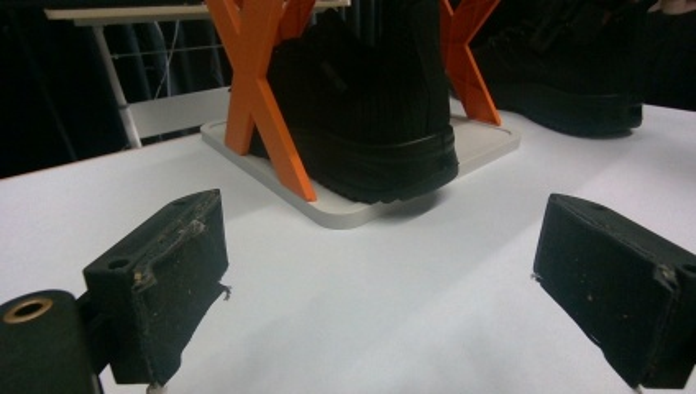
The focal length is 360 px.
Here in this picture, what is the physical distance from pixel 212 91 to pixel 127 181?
1561 millimetres

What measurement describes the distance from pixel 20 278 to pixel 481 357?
0.250m

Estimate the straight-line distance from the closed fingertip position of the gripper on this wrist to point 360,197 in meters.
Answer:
0.128

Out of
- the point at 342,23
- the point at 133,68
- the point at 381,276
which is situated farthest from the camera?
the point at 133,68

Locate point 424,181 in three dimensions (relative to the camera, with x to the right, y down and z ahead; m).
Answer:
(0.048, -0.010, 0.227)

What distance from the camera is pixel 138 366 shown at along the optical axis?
0.222 ft

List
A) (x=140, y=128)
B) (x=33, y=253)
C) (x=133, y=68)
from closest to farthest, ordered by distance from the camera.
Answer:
1. (x=33, y=253)
2. (x=140, y=128)
3. (x=133, y=68)

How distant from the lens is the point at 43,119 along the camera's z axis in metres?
1.309

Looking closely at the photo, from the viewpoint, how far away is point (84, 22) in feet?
3.470

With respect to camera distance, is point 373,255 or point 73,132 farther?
point 73,132

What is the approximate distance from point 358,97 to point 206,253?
0.180 m

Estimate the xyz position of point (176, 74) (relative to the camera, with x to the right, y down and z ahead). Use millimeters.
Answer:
(-915, -655, 1889)

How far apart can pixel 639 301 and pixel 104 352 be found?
99 millimetres

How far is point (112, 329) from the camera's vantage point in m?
0.065

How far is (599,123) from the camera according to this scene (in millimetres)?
353

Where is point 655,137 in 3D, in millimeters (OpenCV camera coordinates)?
(323, -64, 371)

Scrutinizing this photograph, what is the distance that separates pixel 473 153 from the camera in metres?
0.318

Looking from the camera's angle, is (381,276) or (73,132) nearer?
(381,276)

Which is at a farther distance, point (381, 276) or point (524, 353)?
point (381, 276)

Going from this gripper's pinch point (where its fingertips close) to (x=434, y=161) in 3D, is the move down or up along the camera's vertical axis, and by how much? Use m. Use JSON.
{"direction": "up", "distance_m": 0.030}

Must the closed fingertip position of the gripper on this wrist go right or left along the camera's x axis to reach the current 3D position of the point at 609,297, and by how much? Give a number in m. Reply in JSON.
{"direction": "right", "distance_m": 0.045}

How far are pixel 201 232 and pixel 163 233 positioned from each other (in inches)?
0.41

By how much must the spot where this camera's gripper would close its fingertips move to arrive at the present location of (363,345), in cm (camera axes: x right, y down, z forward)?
(-0.3, 5.8, 4.3)

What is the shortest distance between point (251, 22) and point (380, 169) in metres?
0.125

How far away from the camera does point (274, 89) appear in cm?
29.6

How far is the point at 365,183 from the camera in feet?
0.770

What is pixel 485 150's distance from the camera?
1.064 feet
